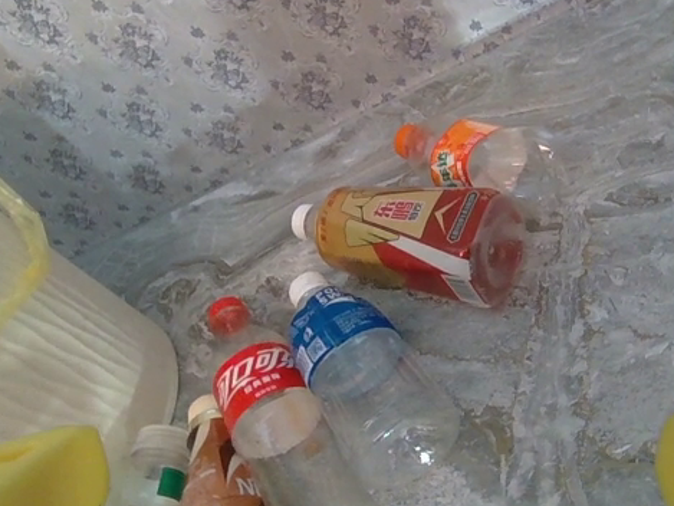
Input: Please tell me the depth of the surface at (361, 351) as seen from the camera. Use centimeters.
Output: 33.7 cm
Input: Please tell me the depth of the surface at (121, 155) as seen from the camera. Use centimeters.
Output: 64.3 cm
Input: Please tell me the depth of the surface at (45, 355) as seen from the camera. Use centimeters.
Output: 38.2 cm
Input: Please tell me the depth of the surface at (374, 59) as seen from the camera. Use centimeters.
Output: 55.5 cm
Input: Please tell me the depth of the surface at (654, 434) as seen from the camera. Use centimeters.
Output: 27.6 cm
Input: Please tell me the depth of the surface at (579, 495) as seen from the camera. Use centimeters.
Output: 28.1 cm
